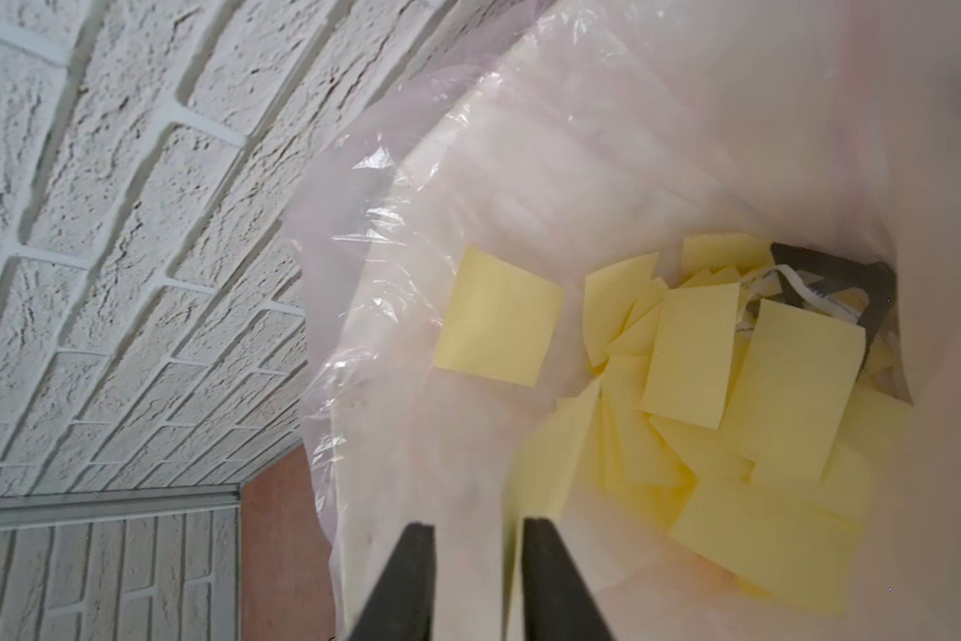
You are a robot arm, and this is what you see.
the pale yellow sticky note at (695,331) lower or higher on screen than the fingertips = higher
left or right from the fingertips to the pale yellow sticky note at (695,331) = right
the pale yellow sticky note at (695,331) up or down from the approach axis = down
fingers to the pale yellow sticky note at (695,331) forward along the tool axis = 7.0 inches
